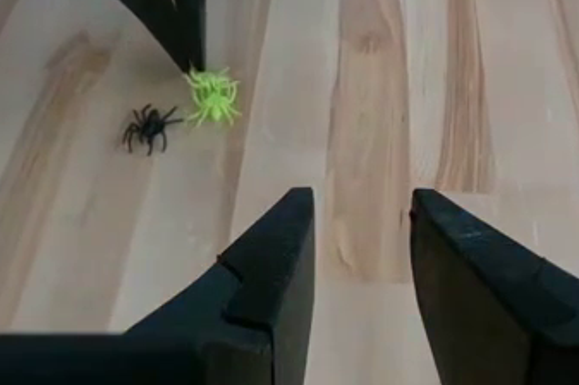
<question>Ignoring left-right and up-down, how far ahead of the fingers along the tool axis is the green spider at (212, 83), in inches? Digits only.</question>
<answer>8.3</answer>
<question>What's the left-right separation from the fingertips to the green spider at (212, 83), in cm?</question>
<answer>left 7.3</answer>
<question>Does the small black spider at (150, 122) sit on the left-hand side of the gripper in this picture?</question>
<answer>Yes</answer>
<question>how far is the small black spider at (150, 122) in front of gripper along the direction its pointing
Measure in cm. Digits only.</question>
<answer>18.9</answer>
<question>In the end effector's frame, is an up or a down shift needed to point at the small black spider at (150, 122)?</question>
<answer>down</answer>
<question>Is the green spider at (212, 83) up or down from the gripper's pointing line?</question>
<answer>down</answer>
